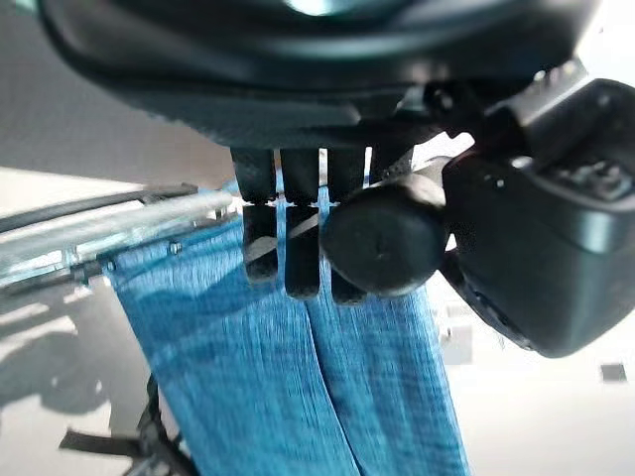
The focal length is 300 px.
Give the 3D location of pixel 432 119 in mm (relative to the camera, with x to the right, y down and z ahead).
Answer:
(25, -33, 77)

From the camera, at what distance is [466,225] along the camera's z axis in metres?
0.069

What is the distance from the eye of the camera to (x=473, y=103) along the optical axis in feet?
0.199

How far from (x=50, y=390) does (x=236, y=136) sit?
2.669ft

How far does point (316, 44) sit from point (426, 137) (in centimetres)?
5.2

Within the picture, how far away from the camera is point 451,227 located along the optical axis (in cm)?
7.4

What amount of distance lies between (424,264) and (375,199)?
0.83 inches

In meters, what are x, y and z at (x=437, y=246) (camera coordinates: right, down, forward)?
(0.027, -0.001, 0.076)

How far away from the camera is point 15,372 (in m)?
0.557

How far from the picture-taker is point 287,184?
0.126 m

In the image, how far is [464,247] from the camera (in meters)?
0.073

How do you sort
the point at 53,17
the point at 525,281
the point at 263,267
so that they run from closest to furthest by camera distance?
the point at 53,17 → the point at 525,281 → the point at 263,267

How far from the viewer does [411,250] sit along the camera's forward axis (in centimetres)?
7.7

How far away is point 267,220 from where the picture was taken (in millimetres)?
132

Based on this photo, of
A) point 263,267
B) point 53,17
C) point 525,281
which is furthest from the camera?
point 263,267

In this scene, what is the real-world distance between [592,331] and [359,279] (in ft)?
0.178

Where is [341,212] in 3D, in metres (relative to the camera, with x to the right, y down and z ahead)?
(0.003, -0.010, 0.082)

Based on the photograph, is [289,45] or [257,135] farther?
[257,135]

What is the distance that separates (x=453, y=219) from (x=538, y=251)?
0.75 inches

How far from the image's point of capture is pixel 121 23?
0.142 feet

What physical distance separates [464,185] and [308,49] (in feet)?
0.136

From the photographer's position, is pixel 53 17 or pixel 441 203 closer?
pixel 53 17
